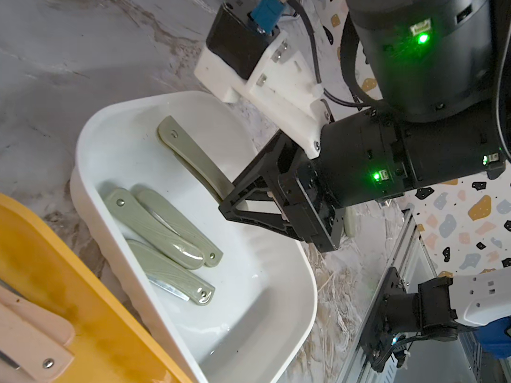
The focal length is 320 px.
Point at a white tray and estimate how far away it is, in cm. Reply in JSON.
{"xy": [235, 340], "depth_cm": 32.8}
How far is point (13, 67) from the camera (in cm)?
23.5
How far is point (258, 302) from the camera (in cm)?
36.1
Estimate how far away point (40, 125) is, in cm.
24.0
